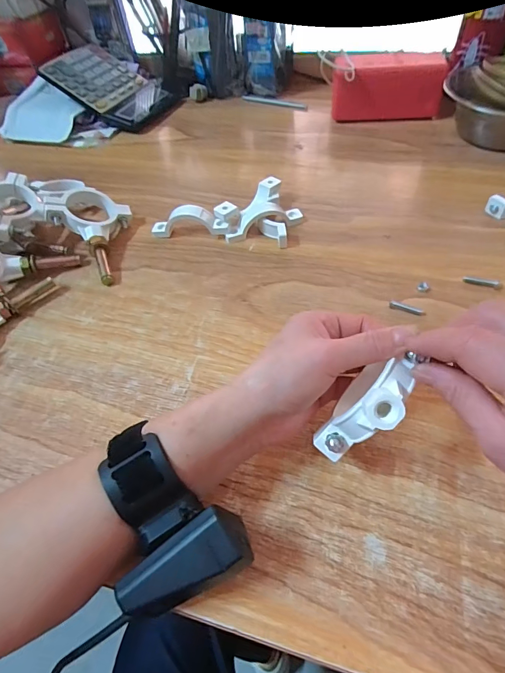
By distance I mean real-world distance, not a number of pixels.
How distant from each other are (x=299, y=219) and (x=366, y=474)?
288 millimetres

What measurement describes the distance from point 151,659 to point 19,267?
1.467 ft

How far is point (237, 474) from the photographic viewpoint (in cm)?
27.1

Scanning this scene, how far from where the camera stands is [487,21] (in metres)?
0.526

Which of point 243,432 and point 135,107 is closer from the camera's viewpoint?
point 243,432

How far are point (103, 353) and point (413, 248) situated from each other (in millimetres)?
320

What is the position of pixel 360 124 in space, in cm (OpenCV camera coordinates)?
(16.0, -31.5, 58.1)

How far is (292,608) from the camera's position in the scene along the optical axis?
0.221 meters

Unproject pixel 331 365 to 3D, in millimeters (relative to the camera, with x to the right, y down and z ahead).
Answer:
(44, 16, 220)

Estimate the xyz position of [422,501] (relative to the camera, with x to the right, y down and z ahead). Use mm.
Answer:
(108, 105, 249)

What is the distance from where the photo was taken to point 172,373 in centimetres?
32.9

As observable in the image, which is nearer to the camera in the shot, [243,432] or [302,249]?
[243,432]

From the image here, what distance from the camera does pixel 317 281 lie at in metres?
0.381

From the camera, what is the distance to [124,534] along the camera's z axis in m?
0.213

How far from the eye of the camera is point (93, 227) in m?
0.426

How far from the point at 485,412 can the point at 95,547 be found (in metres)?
0.204

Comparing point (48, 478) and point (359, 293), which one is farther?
point (359, 293)

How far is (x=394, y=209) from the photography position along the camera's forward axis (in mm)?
449

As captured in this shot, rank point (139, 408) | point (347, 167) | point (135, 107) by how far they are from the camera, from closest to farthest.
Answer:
point (139, 408) → point (347, 167) → point (135, 107)

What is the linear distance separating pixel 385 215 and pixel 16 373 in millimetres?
406

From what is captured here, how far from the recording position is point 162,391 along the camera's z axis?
1.044 feet

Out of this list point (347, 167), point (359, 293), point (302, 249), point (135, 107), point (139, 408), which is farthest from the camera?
point (135, 107)

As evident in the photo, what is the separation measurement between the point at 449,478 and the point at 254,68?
680mm
